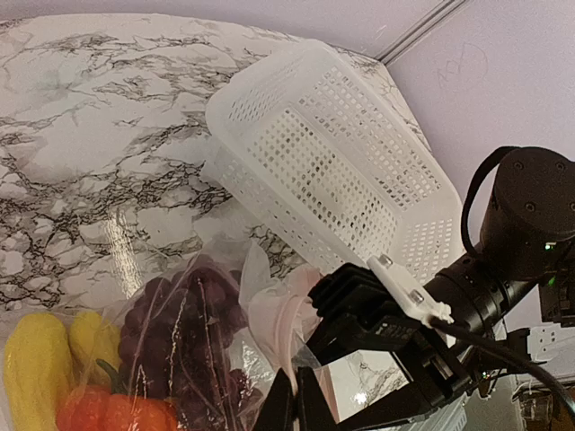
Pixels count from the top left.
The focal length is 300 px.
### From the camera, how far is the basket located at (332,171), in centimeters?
Somewhere near 44.0 centimetres.

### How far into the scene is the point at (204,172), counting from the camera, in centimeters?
About 32.2 centimetres.

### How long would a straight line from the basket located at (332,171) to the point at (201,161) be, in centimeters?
About 19.8 centimetres.

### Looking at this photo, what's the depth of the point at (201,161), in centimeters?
32.4 centimetres, roughly.

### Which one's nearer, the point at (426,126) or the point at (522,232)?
the point at (522,232)

